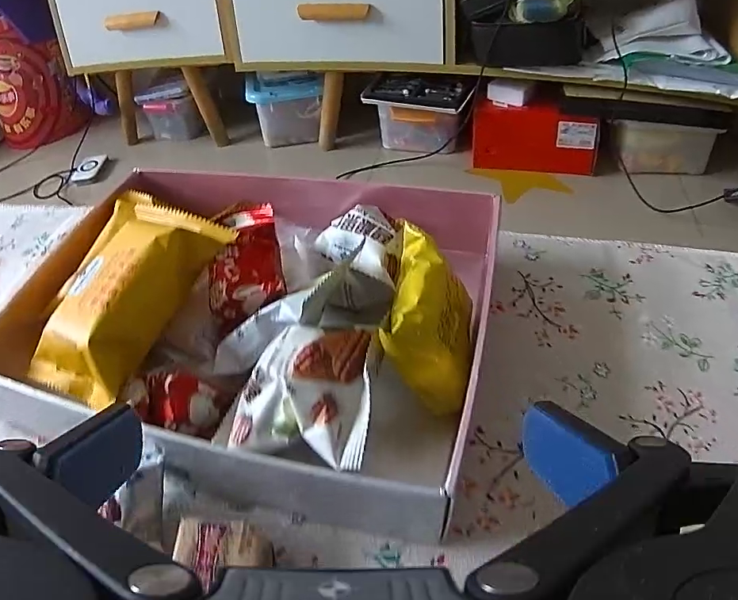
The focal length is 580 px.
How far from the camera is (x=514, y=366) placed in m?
0.30

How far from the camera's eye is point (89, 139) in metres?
1.22

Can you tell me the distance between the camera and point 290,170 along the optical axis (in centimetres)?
107.5

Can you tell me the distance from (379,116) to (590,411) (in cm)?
96.5

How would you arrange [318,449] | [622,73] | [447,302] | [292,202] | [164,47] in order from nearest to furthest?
1. [318,449]
2. [447,302]
3. [292,202]
4. [622,73]
5. [164,47]

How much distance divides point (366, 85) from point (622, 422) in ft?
3.11

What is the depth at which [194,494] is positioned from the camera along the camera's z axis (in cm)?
24.3

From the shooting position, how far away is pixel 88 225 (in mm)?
341

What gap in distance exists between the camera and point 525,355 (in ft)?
1.00

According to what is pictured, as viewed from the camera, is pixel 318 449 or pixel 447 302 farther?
pixel 447 302

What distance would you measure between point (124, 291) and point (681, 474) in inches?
9.55

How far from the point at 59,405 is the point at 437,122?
91.7 centimetres

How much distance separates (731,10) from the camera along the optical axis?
2.639ft

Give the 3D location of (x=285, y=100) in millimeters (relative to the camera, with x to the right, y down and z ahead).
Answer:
(-155, -377, 1066)

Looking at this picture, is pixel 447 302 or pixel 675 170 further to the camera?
pixel 675 170

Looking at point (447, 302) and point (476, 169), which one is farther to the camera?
point (476, 169)

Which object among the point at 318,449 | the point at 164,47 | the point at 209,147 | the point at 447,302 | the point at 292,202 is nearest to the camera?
the point at 318,449

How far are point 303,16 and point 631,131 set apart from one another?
0.60 m

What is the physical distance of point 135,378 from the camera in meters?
0.26

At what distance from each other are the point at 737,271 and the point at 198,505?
1.173 feet

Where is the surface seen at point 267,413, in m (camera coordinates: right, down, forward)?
(-0.041, 0.046, 0.235)

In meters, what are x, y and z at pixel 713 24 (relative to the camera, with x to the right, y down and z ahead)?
(0.638, -0.488, 0.855)

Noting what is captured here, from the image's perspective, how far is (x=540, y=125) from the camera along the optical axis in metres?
0.96
